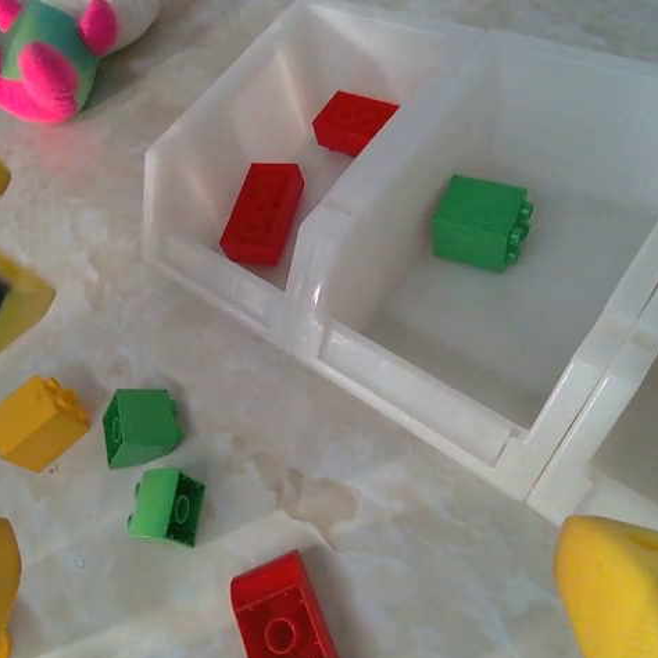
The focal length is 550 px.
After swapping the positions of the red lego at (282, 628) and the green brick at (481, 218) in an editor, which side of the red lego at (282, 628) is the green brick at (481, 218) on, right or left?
left

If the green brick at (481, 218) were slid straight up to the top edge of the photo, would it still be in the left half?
no

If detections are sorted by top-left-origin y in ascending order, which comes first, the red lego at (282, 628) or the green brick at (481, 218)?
the green brick

